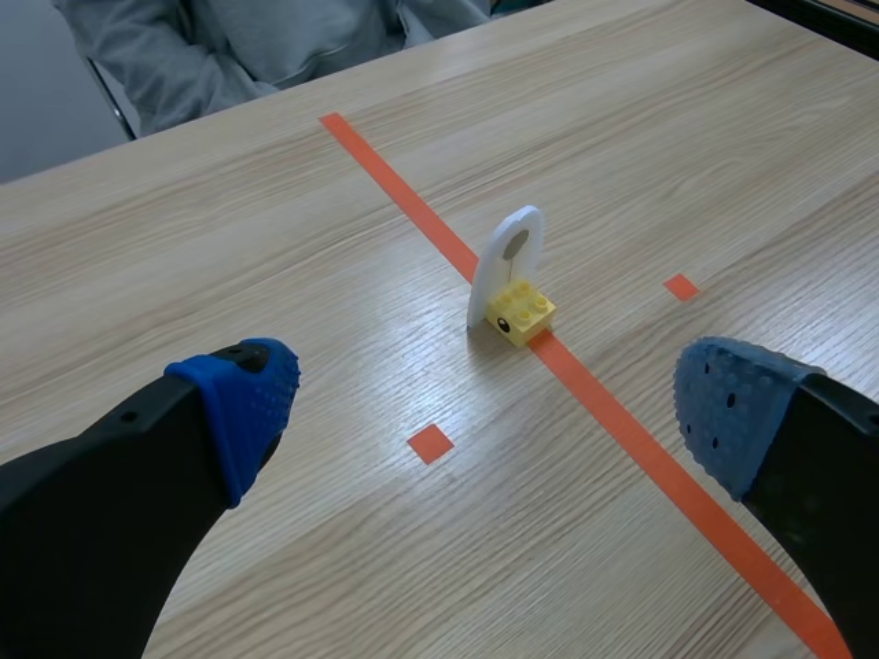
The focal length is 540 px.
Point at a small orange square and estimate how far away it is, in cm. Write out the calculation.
Pixel: (431, 445)
Opposite edges: (417, 454), (443, 433)
Size in the image = sqrt((443 - 417)**2 + (454 - 433)**2) = 33 px
True size ~ 1.9 cm
Distance = focal length * true size / size in the image = 540 * 1.9 / 33 = 31.1 cm
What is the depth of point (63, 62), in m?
0.76
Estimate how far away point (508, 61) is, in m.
0.55
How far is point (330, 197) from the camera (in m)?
0.44
